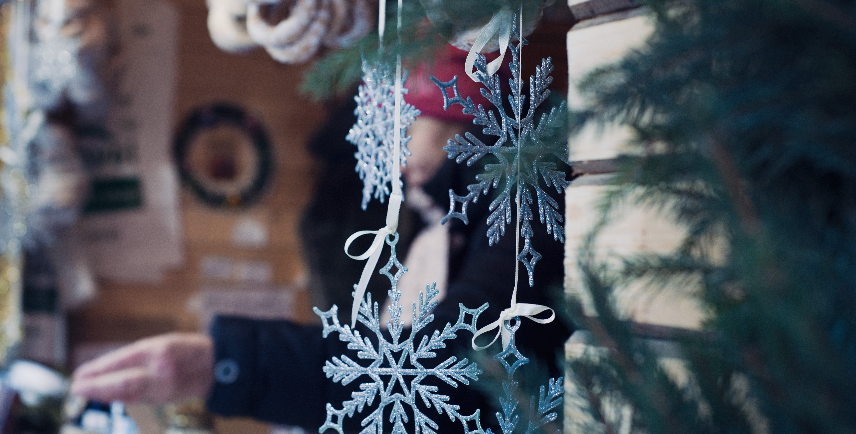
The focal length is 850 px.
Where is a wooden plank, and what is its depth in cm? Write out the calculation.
Location: (593, 57)
Edges: (590, 158), (610, 14)
Size in pixels = sqrt((610 - 590)^2 + (158 - 14)^2) = 145 px
True size: about 12.0 cm
Distance from the camera = focal length * true size / size in pixels = 850 * 12.0 / 145 = 70.3 cm
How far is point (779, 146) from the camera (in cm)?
43.5
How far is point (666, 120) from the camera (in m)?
0.45
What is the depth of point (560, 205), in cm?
75.3
